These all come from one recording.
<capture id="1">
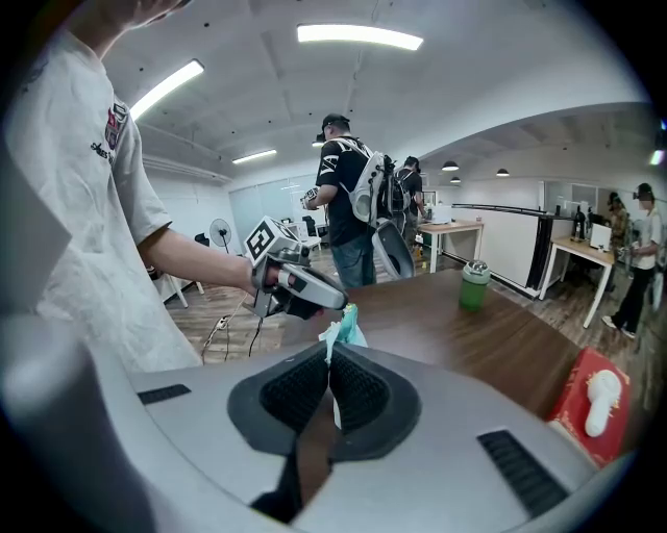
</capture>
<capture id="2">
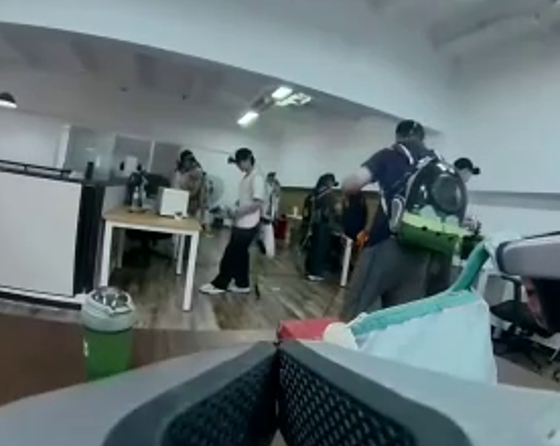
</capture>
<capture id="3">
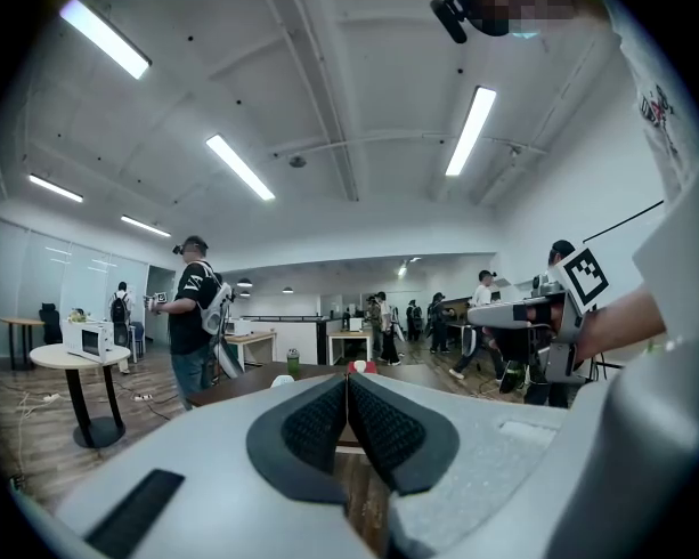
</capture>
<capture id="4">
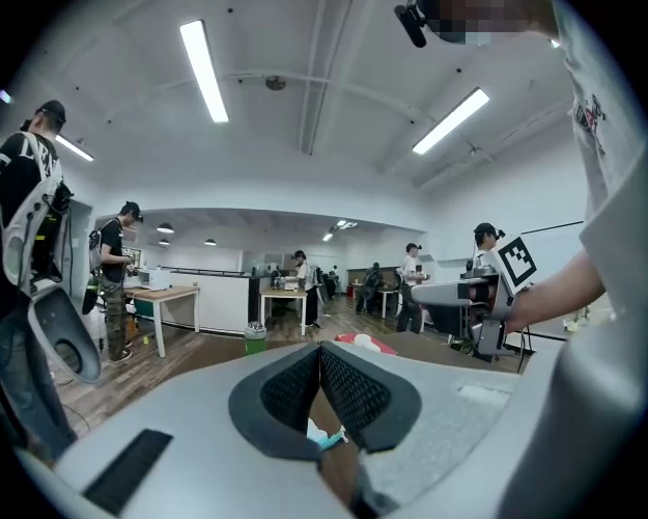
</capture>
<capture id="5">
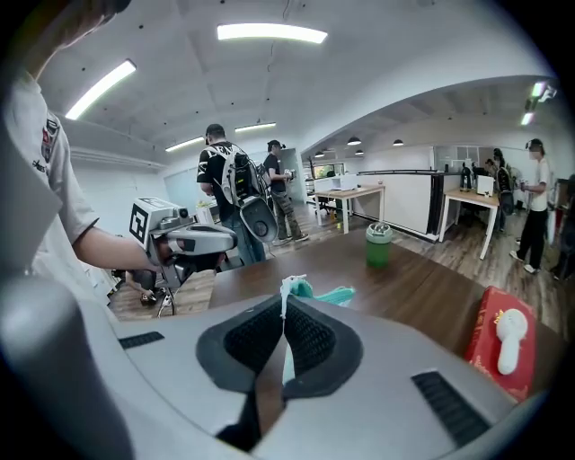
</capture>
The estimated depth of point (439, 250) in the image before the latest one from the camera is 3.1 m.
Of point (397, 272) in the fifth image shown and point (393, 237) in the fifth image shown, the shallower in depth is point (397, 272) in the fifth image shown.
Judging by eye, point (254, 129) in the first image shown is 3.4 m from the camera.
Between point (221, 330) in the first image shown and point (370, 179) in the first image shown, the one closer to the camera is point (370, 179) in the first image shown.
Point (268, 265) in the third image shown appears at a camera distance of 3.6 m.
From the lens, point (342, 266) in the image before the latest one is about 6.2 m away.
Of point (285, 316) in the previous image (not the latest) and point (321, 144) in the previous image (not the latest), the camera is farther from point (285, 316) in the previous image (not the latest).
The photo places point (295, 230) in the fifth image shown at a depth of 2.7 m.
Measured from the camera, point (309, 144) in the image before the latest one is 2.6 m away.
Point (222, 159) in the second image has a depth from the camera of 5.7 m.
